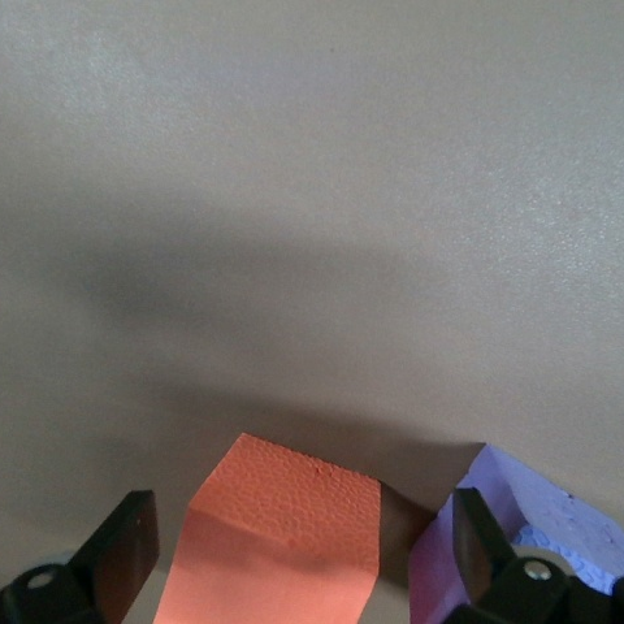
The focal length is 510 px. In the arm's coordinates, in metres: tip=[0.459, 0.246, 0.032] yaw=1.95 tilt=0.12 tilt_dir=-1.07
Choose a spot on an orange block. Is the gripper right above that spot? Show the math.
Orange block: at (289, 533)
Going straight down, the gripper lands at: (305, 497)
Offset right in the image ~ -0.001 m
Offset up in the image ~ -0.002 m
Image right, in the arm's axes = (cos(yaw), sin(yaw)) = (cos(1.95), sin(1.95)) = (-0.370, 0.929)
Image up, in the arm's axes = (-sin(yaw), cos(yaw)) = (-0.929, -0.370)
Move = offset right * image right + offset up * image up = -0.001 * (-0.370, 0.929) + (-0.002) * (-0.929, -0.370) = (0.002, 0.000) m
New position = tip + move = (0.459, 0.246) + (0.002, 0.000) = (0.461, 0.246) m
Length of the move = sqrt(0.002**2 + 0.000**2) = 0.002 m
Lined up (within 0.02 m)? 0.002 < 0.02, so yes
